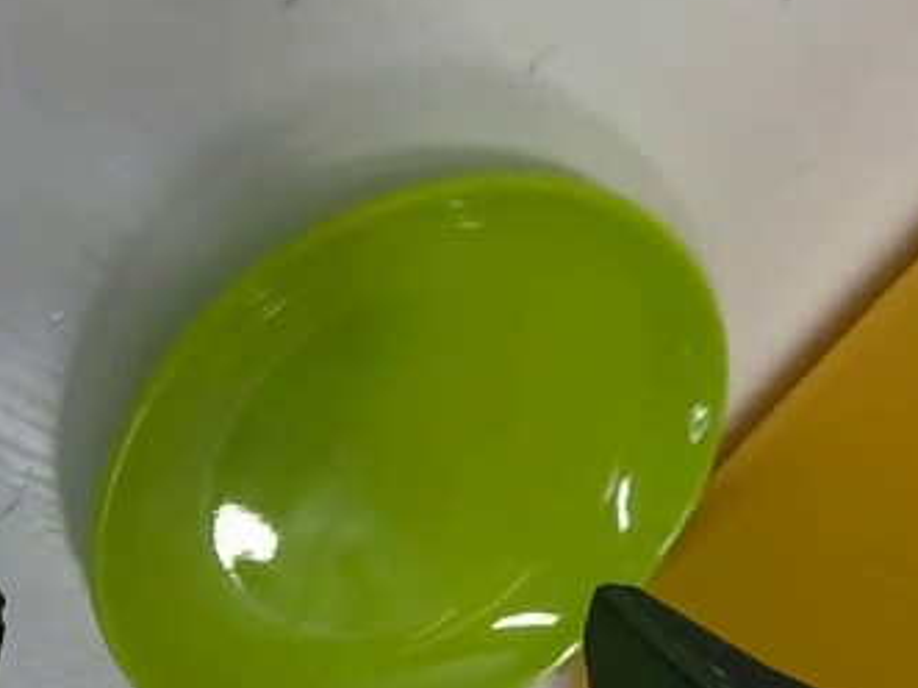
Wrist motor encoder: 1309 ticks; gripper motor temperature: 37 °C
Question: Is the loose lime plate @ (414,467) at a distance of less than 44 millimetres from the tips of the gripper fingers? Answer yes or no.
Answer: no

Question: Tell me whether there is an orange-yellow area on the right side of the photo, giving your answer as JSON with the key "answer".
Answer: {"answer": "yes"}

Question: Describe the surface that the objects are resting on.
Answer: A whitish, slightly scuffed flat surface

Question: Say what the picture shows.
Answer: A shiny lime-green dish sits on a whitish surface beside a flat orange-yellow object, with a dark object poking in at the bottom edge.

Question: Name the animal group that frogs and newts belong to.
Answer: Frogs and newts are amphibians.

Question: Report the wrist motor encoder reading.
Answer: 1309 ticks

